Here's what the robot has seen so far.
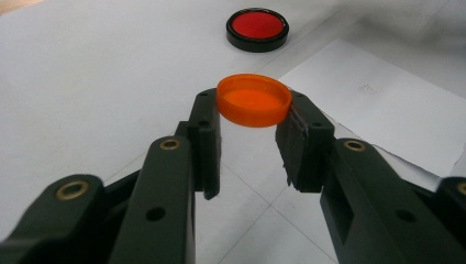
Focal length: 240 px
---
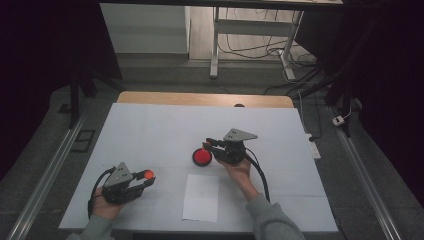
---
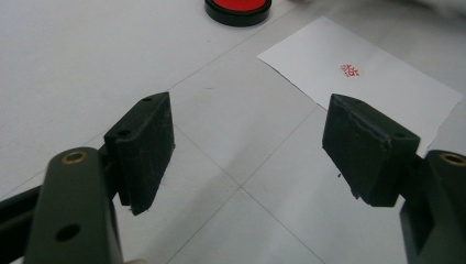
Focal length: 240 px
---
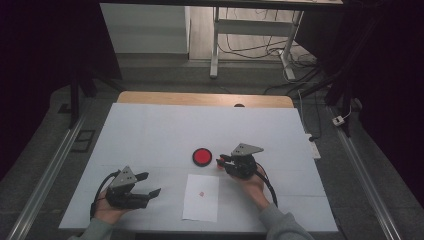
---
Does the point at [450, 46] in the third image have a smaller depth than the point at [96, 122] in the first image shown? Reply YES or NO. NO.
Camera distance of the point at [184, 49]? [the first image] 10.0 inches.
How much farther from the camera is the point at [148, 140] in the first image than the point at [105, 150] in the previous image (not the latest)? 4.3 inches.
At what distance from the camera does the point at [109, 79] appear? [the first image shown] 8.9 inches.
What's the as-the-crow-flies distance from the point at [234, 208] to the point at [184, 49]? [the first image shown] 7.0 inches.
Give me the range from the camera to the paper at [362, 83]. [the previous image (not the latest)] 8.1 inches.
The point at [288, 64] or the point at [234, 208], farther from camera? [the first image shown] The point at [288, 64].
